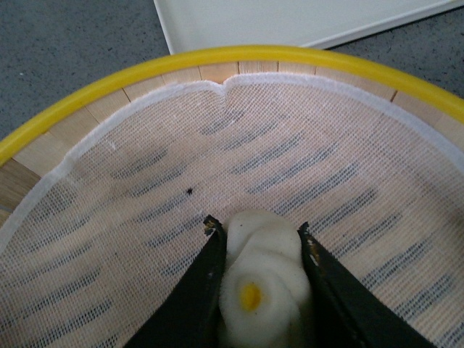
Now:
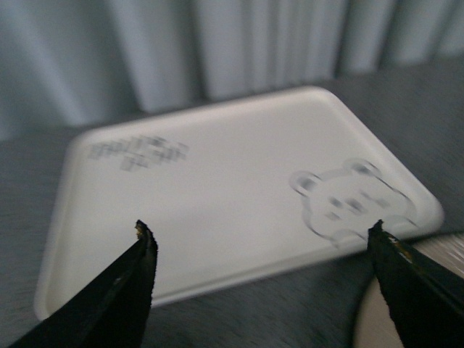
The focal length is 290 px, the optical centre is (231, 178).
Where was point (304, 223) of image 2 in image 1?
out of view
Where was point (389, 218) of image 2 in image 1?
out of view
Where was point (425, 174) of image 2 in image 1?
out of view
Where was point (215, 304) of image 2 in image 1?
[364, 50]
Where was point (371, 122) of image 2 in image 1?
out of view
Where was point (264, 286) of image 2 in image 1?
[417, 27]
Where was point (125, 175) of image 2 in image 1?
out of view
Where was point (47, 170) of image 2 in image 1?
out of view
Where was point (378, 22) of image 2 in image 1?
out of view
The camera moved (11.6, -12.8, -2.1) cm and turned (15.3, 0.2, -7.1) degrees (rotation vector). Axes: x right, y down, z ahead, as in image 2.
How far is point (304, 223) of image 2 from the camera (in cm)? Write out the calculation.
In image 1: out of view, so can't triangulate
Depth by eye ≈ 29.4 cm
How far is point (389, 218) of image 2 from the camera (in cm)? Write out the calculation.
In image 1: out of view, so can't triangulate
Depth by eye ≈ 29.4 cm
